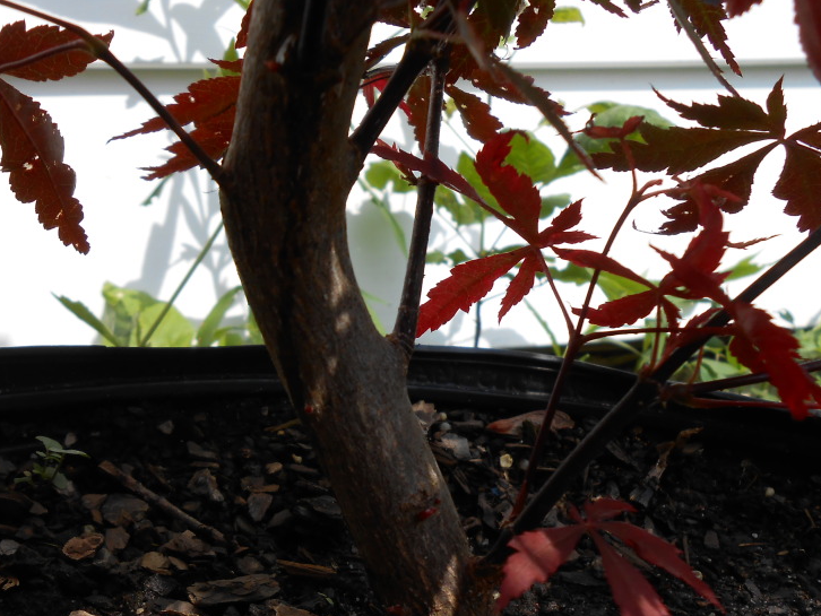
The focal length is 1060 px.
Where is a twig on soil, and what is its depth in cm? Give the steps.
Position in the image: (163, 503)
Opposite edges: (100, 463), (232, 544)
Size in the image = √((232 - 100)² + (544 - 463)²) = 155 px
Actual size ≈ 4.4 cm
Depth = focal length × actual size / size in the image = 1060 × 4.4 / 155 = 30.1 cm
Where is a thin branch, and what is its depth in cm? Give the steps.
Position in the image: (422, 218)
Opposite edges: (404, 359), (443, 57)
Size in the image = √((443 - 404)² + (359 - 57)²) = 305 px
Actual size ≈ 7.1 cm
Depth = focal length × actual size / size in the image = 1060 × 7.1 / 305 = 24.7 cm
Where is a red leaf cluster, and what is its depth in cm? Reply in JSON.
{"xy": [618, 575], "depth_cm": 20.5}
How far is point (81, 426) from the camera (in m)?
0.330
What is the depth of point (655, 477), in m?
0.329
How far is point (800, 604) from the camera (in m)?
0.291
